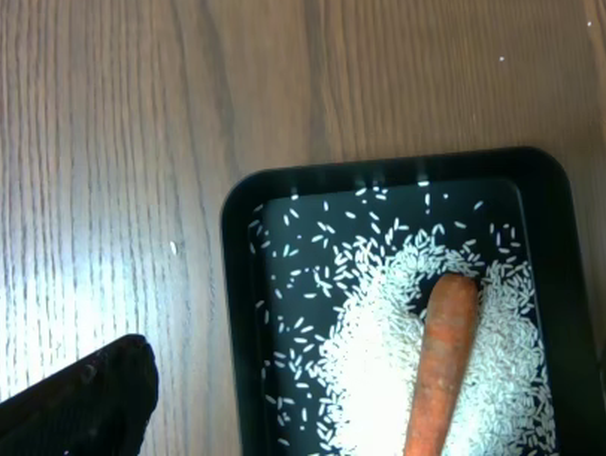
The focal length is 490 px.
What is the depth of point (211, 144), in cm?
27.8
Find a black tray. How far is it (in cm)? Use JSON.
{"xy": [514, 178], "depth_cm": 30.0}
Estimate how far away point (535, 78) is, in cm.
32.1
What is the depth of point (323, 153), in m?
0.289
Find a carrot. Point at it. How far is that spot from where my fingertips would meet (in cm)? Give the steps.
Where the fingertips would meet: pixel (372, 359), depth ~ 9.5 cm
Carrot: pixel (454, 298), depth ~ 26.5 cm
Ahead = object depth - fingertip depth = 26.5 - 9.5 = 17.0 cm
Right of the fingertips ~ 4.3 cm
Down from the fingertips ~ 2.6 cm
Straight-line distance = sqrt(ahead**2 + right**2 + down**2) = sqrt(17.0**2 + 4.3**2 + 2.6**2) = 17.7 cm
